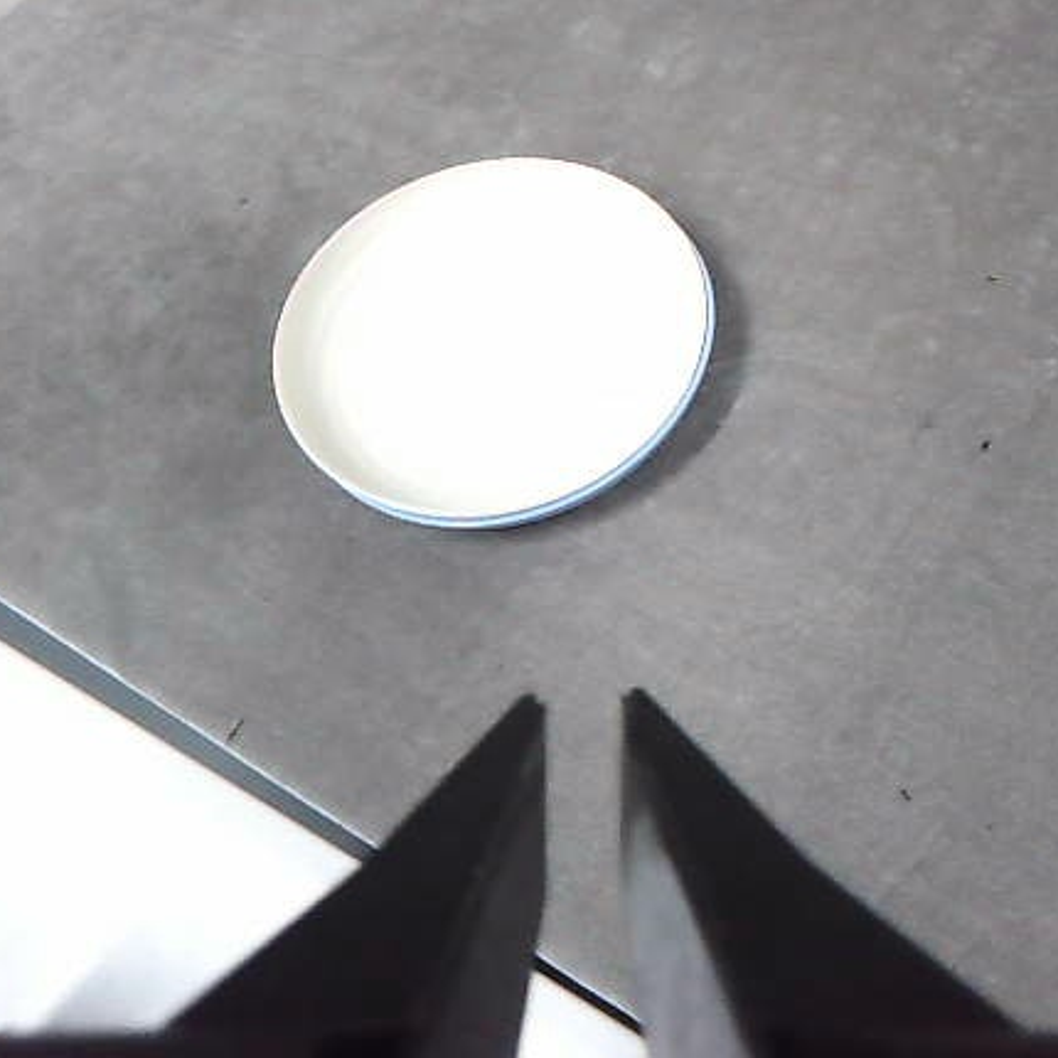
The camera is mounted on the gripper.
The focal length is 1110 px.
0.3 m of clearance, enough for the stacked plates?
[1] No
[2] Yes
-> 2
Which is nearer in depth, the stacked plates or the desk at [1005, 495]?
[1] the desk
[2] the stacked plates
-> 1
